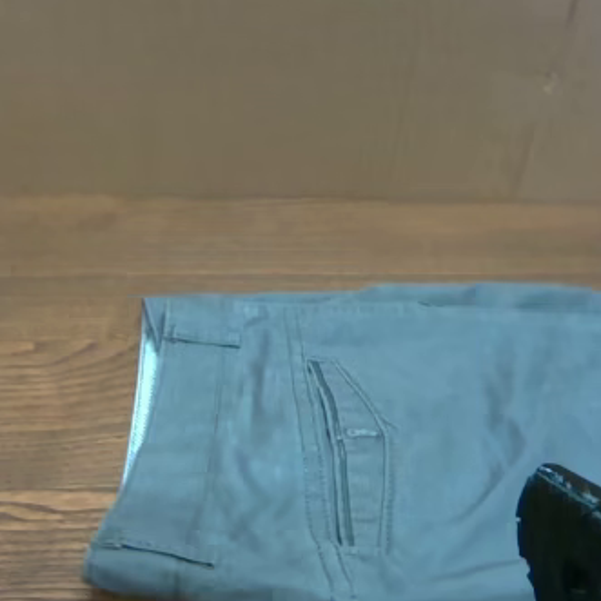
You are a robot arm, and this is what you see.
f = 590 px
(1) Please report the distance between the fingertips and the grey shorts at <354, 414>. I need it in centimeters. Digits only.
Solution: 26.3
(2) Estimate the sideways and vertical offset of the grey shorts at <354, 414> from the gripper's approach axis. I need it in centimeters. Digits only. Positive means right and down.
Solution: (6.5, 15.2)
